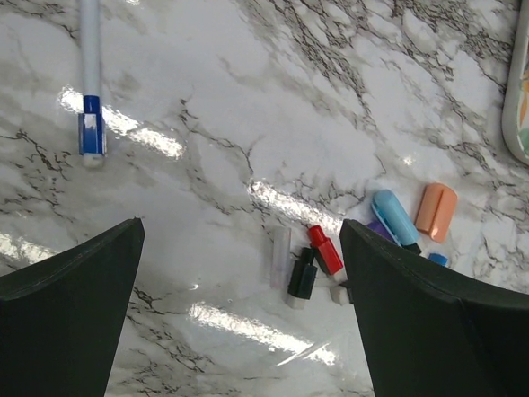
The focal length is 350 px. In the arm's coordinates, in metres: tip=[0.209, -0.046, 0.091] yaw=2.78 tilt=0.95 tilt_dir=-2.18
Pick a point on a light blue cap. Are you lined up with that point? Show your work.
Light blue cap: at (395, 218)
Going straight down, the gripper lands at: (205, 218)
Offset right in the picture ≈ 0.131 m
Offset up in the picture ≈ -0.002 m
Picture right, in the arm's axes = (cos(yaw), sin(yaw)) = (cos(2.78), sin(2.78)) = (-0.935, 0.354)
Picture up, in the arm's axes = (-sin(yaw), cos(yaw)) = (-0.354, -0.935)
Move = offset right * picture right + offset up * picture up = 0.131 * (-0.935, 0.354) + (-0.002) * (-0.354, -0.935) = (-0.122, 0.048) m
Target = tip + move = (0.209, -0.046) + (-0.122, 0.048) = (0.087, 0.002) m
Distance to move = sqrt((-0.122)^2 + 0.048^2) = 0.131 m
Lined up (within 0.02 m)? 0.131 >= 0.02, so no
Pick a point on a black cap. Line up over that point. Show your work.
Black cap: at (303, 273)
Going straight down, the gripper lands at: (205, 218)
Offset right in the picture ≈ 0.063 m
Offset up in the picture ≈ -0.037 m
Picture right, in the arm's axes = (cos(yaw), sin(yaw)) = (cos(2.78), sin(2.78)) = (-0.935, 0.354)
Picture up, in the arm's axes = (-sin(yaw), cos(yaw)) = (-0.354, -0.935)
Move = offset right * picture right + offset up * picture up = 0.063 * (-0.935, 0.354) + (-0.037) * (-0.354, -0.935) = (-0.046, 0.057) m
Target = tip + move = (0.209, -0.046) + (-0.046, 0.057) = (0.163, 0.011) m
Distance to move = sqrt((-0.046)^2 + 0.057^2) = 0.073 m
Lined up to begin with (within 0.02 m)? 0.073 >= 0.02, so no
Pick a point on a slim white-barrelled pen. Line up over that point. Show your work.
Slim white-barrelled pen: at (90, 64)
Going straight down, the gripper lands at: (205, 218)
Offset right in the picture ≈ -0.070 m
Offset up in the picture ≈ 0.091 m
Picture right, in the arm's axes = (cos(yaw), sin(yaw)) = (cos(2.78), sin(2.78)) = (-0.935, 0.354)
Picture up, in the arm's axes = (-sin(yaw), cos(yaw)) = (-0.354, -0.935)
Move = offset right * picture right + offset up * picture up = -0.070 * (-0.935, 0.354) + 0.091 * (-0.354, -0.935) = (0.033, -0.110) m
Target = tip + move = (0.209, -0.046) + (0.033, -0.110) = (0.242, -0.156) m
Distance to move = sqrt(0.033^2 + (-0.110)^2) = 0.115 m
Lined up to begin with (within 0.02 m)? 0.115 >= 0.02, so no
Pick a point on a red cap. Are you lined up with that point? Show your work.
Red cap: at (326, 249)
Going straight down, the gripper lands at: (205, 218)
Offset right in the picture ≈ 0.080 m
Offset up in the picture ≈ -0.021 m
Picture right, in the arm's axes = (cos(yaw), sin(yaw)) = (cos(2.78), sin(2.78)) = (-0.935, 0.354)
Picture up, in the arm's axes = (-sin(yaw), cos(yaw)) = (-0.354, -0.935)
Move = offset right * picture right + offset up * picture up = 0.080 * (-0.935, 0.354) + (-0.021) * (-0.354, -0.935) = (-0.067, 0.048) m
Target = tip + move = (0.209, -0.046) + (-0.067, 0.048) = (0.142, 0.002) m
Distance to move = sqrt((-0.067)^2 + 0.048^2) = 0.082 m
Lined up (within 0.02 m)? 0.082 >= 0.02, so no
